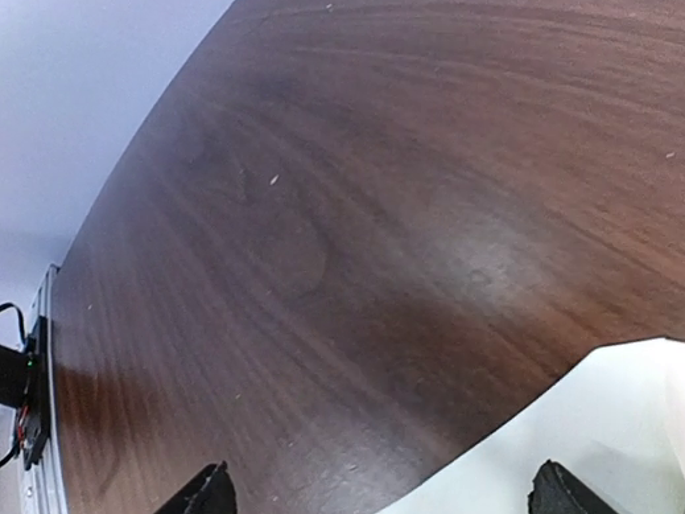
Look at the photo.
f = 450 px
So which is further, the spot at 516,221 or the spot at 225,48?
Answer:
spot at 225,48
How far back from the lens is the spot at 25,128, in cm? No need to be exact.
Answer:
45
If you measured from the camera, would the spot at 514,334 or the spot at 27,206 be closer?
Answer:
spot at 514,334
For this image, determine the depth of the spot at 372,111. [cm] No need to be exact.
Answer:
19
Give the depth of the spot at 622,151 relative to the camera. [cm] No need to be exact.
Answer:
11
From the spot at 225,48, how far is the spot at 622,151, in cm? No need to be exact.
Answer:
39
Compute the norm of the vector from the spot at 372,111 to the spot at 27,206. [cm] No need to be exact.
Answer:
53
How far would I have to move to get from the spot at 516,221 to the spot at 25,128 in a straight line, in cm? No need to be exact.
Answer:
58
